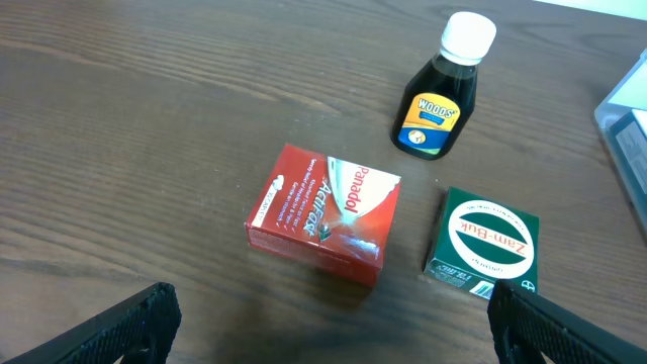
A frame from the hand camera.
[request] If you cut the picture in two and binned the half with the bottle near (437, 105), which half, right or left, did you bin?
[reply] right
[request] The green Zam-Buk box near (483, 251) would vanish from the frame earliest under a pan in which direction, left or right?
[reply] left
[request] If a conveyor moved the smooth white cap near (470, 29) sideways until it reached the gripper, would it carry the smooth white cap near (470, 29) right or left in the camera image?
[reply] left
[request] Is the gripper's left side, from the camera's view, the side facing the smooth white cap near (470, 29)?
[reply] no
[request] Suppose the image is mirrored across its vertical midline. Is the bottle near (437, 105) then right or left of centre?
[reply] left
